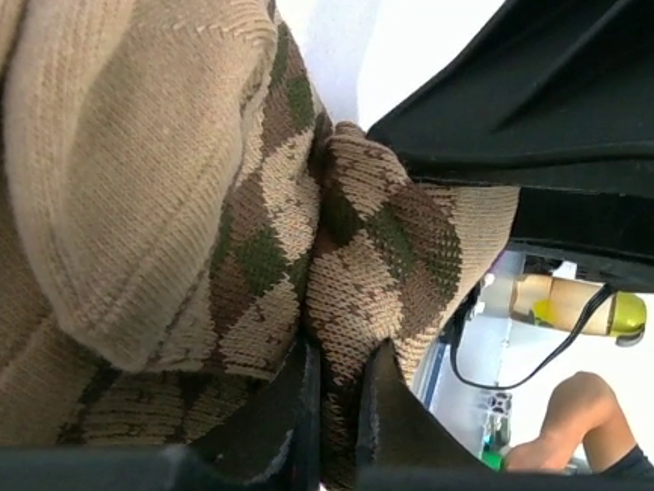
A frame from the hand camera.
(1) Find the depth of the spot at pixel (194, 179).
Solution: About 8.3 centimeters.
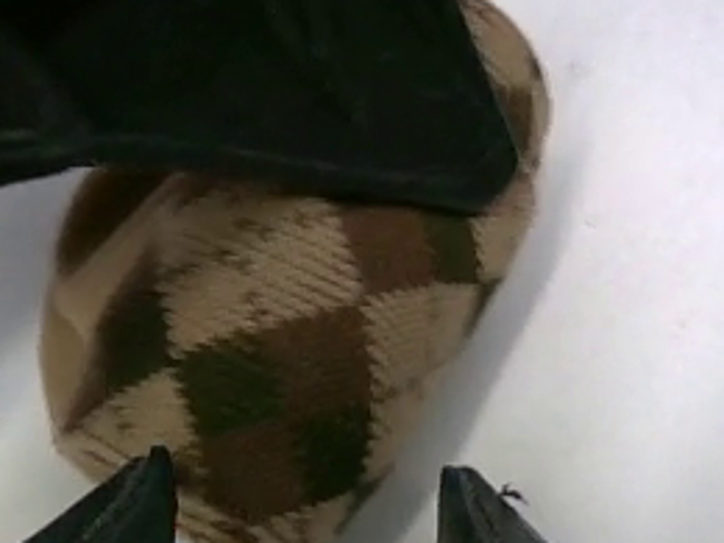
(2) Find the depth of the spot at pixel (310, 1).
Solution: About 14.4 centimeters.
